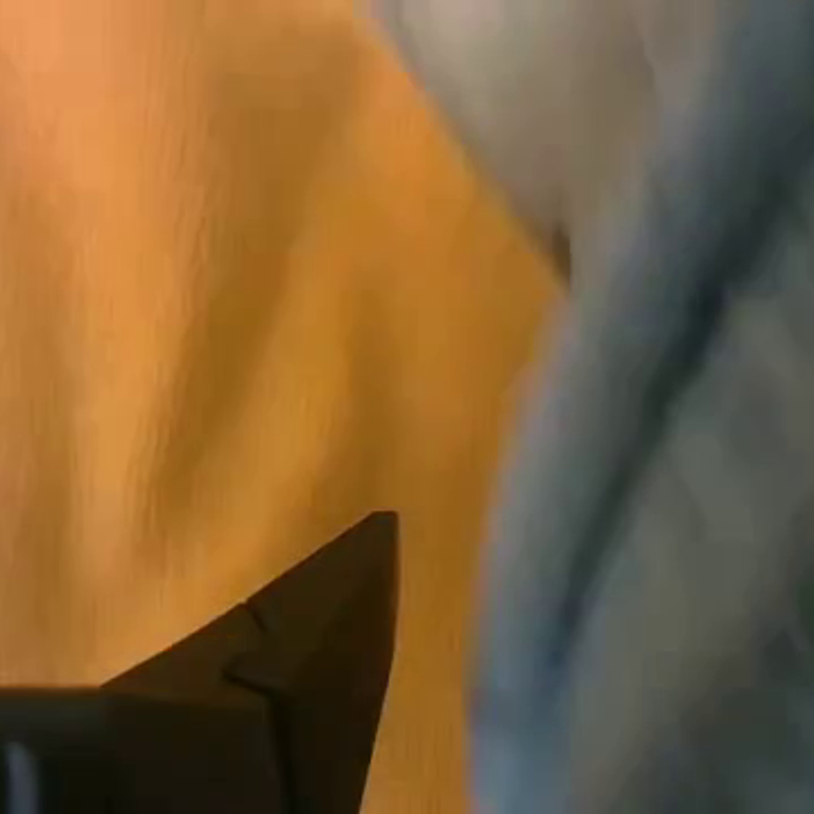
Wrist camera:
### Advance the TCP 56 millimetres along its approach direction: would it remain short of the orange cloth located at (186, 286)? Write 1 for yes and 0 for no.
0

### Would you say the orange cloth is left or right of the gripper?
left

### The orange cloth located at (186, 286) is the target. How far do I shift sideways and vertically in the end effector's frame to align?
left by 58 millimetres / up by 32 millimetres

